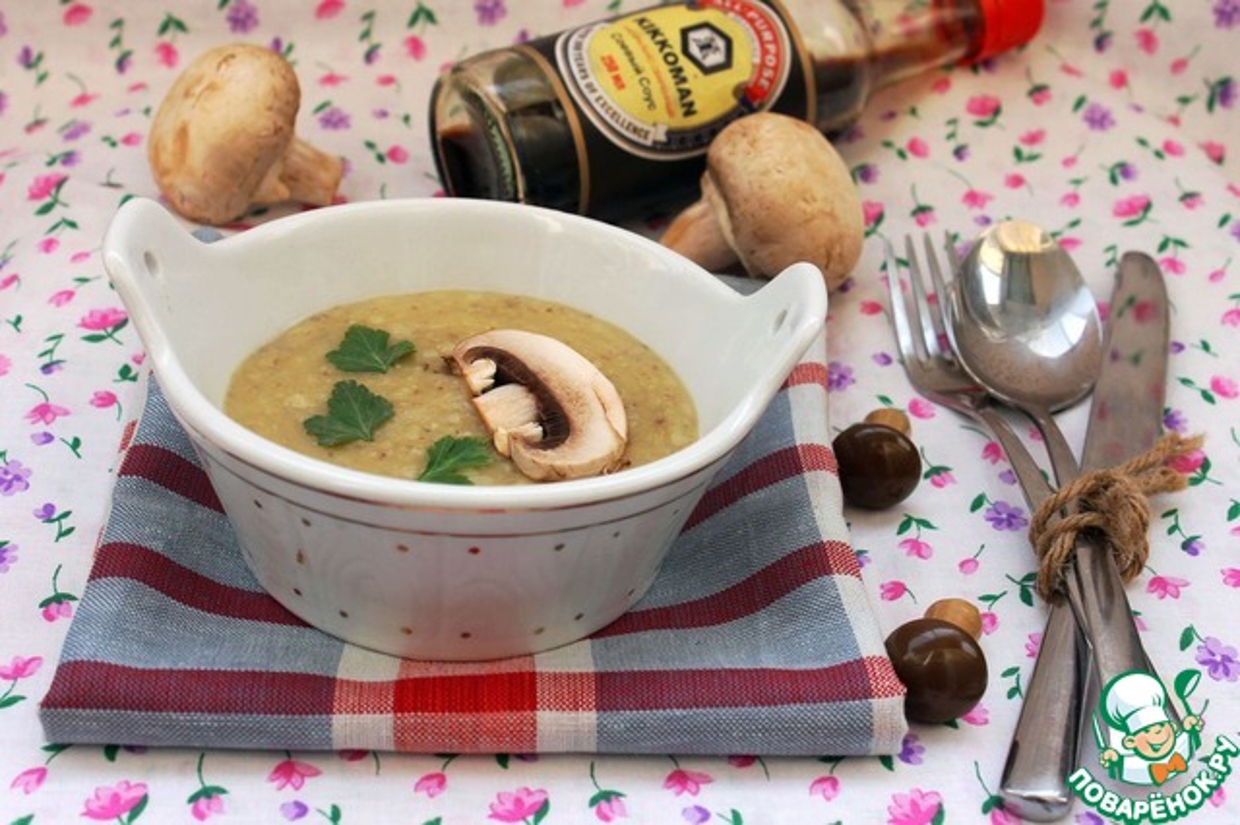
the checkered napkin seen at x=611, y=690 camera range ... 57.5 cm
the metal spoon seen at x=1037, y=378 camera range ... 70.8 cm
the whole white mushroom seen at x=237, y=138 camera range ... 74.8 cm
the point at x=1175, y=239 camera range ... 81.3 cm
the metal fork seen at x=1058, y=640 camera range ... 60.8 cm
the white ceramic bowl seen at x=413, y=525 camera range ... 54.2 cm
